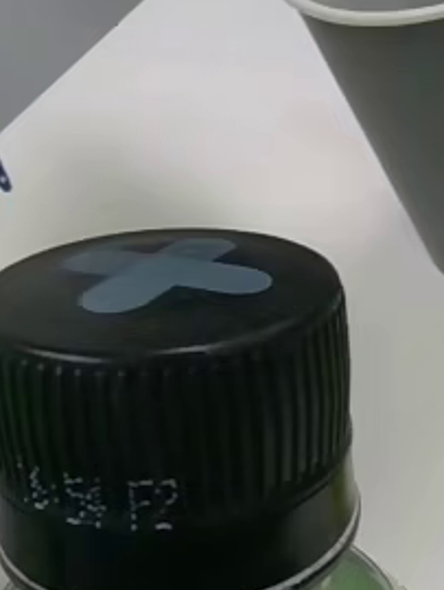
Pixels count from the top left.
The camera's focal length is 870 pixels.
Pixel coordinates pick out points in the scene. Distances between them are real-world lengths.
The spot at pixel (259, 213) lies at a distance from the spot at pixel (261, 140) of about 8.4 cm.
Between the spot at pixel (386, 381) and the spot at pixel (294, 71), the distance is 35.0 cm.
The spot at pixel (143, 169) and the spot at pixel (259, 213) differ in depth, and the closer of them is the spot at pixel (259, 213).
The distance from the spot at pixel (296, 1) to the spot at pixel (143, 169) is 40.2 cm.
